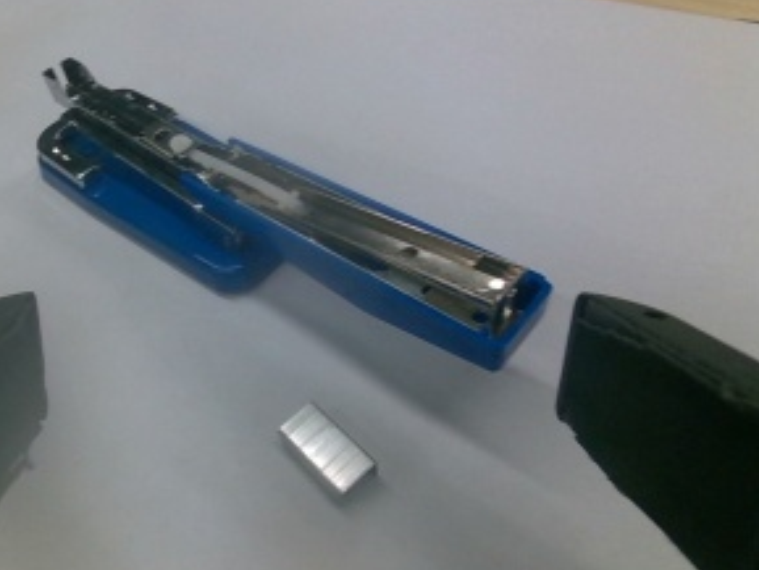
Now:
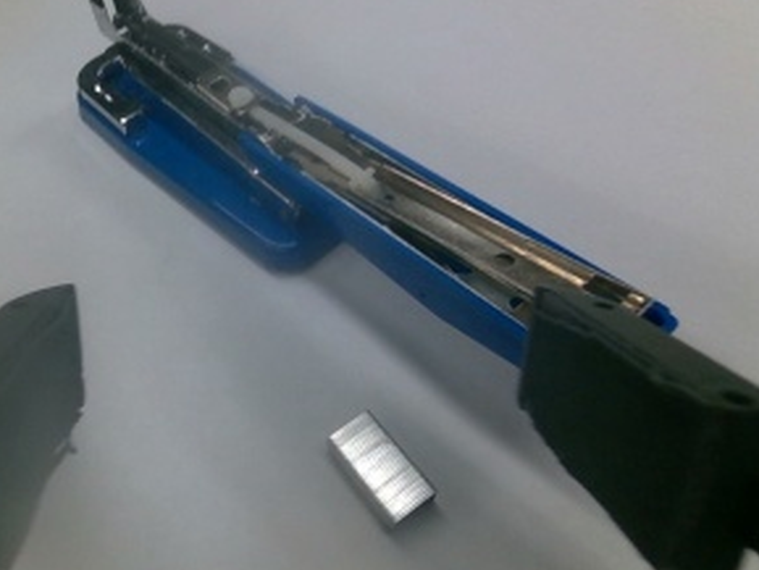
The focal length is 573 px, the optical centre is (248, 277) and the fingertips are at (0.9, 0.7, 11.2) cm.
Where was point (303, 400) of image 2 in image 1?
[254, 401]
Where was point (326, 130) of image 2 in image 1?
[257, 163]
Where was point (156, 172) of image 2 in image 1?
[113, 218]
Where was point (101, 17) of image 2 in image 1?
[54, 87]
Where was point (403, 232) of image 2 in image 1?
[326, 241]
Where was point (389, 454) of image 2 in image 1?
[332, 436]
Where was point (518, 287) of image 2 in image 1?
[429, 276]
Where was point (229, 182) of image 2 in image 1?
[179, 220]
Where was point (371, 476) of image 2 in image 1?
[318, 457]
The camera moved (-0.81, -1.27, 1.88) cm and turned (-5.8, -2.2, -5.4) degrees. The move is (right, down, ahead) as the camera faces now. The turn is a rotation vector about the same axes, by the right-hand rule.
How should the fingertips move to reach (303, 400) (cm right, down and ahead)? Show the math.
In image 1: (254, 401)
Lens distortion: small
Without the rotation = (254, 401) rotated by (5.8, 2.2, 5.4) degrees = (267, 343)
Shift in y = 343 − 400 = -57 px
Pixels from centre = 343 − 277 = 66 px
Depth = (focal length × move down − pixels from centre × move ahead) / shift = (573 × (-1.27) − 66 × 1.88) / (-57) = (-727.71 − 124.08) / (-57) = -851.79 / (-57) = 14.9 cm
Right of the camera = (x − centre x) × depth / focal length = (303 − 248) × 14.9 / 573 = 1.4 cm
Down from the camera = (y − centre y) × depth / focal length = (400 − 277) × 14.9 / 573 = 3.2 cm
From the fingertips = (right, down, depth) − fingertips = (1.4, 3.2, 14.9) − (0.9, 0.7, 11.2) = (0.5, 2.5, 3.7) cm
Is that point where the fingertips would close? no
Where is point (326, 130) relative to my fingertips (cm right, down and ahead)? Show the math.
In image 1: (257, 163)
Lens distortion: small
Without the rotation = (257, 163) rotated by (5.8, 2.2, 5.4) degrees = (293, 104)
Shift in x = 293 − 326 = -33 px
Pixels from centre = 293 − 248 = 45 px
Depth = (focal length × move right − pixels from centre × move ahead) / shift = (573 × (-0.81) − 45 × 1.88) / (-33) = (-464.13 − 84.6) / (-33) = -548.73 / (-33) = 16.6 cm
Right of the camera = (x − centre x) × depth / focal length = (326 − 248) × 16.6 / 573 = 2.3 cm
Down from the camera = (y − centre y) × depth / focal length = (130 − 277) × 16.6 / 573 = -4.3 cm
From the fingertips = (right, down, depth) − fingertips = (2.3, -4.3, 16.6) − (0.9, 0.7, 11.2) = (1.4, -5.0, 5.4) cm
Is that point where the fingertips would close? no
